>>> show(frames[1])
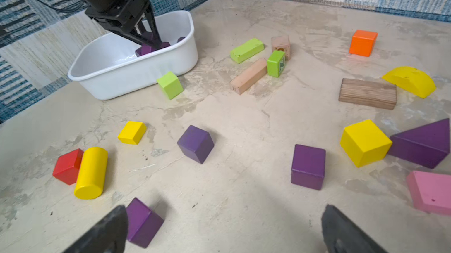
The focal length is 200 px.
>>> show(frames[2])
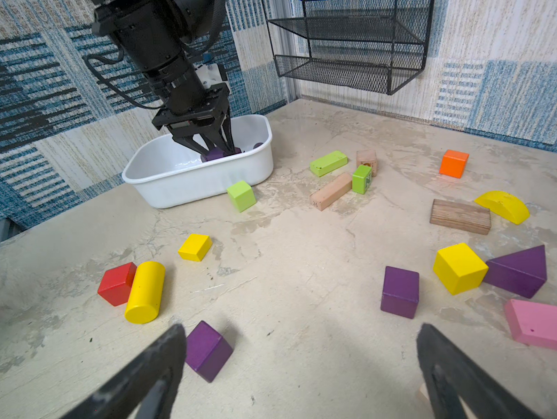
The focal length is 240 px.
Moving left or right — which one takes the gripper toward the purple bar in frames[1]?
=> right
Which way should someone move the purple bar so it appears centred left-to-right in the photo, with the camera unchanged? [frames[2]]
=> left
